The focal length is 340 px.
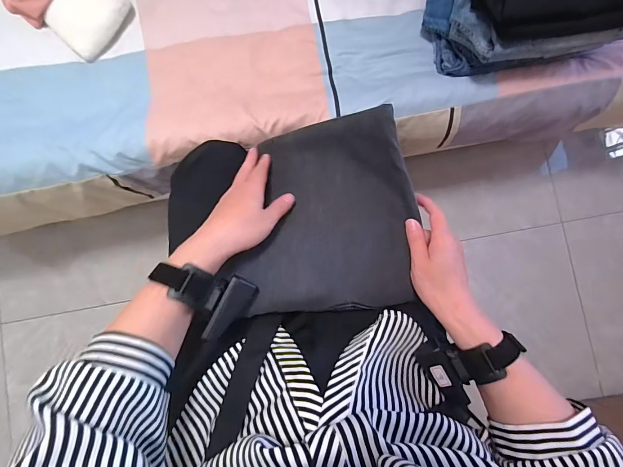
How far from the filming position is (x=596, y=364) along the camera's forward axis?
3.221 feet

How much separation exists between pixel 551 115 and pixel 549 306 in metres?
0.641

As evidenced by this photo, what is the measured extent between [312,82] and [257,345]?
1.526 ft

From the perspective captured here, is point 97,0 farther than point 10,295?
No

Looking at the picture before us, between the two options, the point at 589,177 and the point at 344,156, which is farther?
the point at 589,177

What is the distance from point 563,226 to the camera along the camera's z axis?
1.017 metres

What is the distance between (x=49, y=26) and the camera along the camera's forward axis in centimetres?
61.4

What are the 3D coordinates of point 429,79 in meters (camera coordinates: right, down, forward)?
(0.208, -0.271, 0.587)

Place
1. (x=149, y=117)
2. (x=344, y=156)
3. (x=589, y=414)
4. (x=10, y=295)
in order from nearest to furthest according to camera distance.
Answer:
1. (x=589, y=414)
2. (x=344, y=156)
3. (x=149, y=117)
4. (x=10, y=295)

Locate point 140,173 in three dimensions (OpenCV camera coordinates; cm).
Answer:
(-29.7, -10.5, 60.8)

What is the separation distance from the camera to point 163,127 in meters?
0.580

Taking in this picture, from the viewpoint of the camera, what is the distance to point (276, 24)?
2.116ft

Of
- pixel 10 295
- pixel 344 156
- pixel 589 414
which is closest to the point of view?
pixel 589 414

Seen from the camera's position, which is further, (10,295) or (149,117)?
(10,295)

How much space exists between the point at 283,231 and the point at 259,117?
9.96 inches

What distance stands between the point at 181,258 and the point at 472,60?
0.582m

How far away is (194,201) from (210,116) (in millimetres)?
162

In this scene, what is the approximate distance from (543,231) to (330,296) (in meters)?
0.933

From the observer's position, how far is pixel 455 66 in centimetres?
59.3

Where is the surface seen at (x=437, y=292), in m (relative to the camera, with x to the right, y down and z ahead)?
(0.135, 0.062, 0.364)

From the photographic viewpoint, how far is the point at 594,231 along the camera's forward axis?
1.020m

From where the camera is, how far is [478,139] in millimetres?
679

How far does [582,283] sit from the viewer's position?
99.4cm
